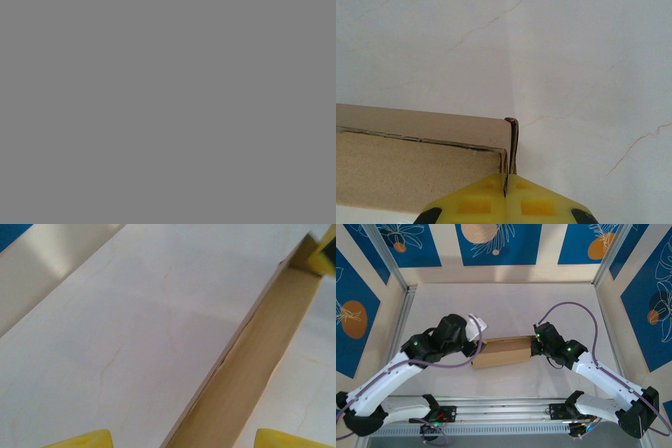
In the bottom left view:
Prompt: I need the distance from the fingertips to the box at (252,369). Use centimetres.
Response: 15.0

